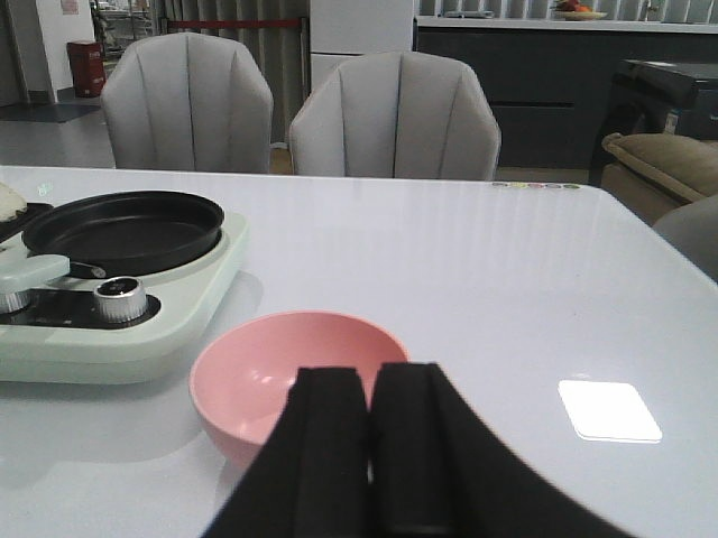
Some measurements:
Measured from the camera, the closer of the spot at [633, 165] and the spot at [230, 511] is the spot at [230, 511].
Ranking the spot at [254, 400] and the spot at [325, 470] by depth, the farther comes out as the spot at [254, 400].
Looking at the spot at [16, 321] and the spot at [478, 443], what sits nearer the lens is the spot at [478, 443].
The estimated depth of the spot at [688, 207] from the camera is 692 mm.
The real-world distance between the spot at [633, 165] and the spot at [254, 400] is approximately 1444 mm.
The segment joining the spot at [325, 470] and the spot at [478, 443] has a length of 23 mm.
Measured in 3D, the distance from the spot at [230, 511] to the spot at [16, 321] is 369 mm.
